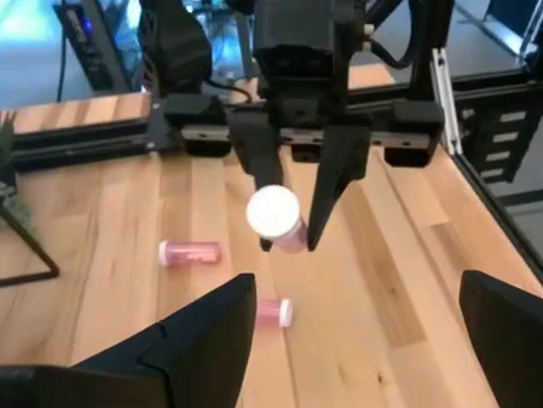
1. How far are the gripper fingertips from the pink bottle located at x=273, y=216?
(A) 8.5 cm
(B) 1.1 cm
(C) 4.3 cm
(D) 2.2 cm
A
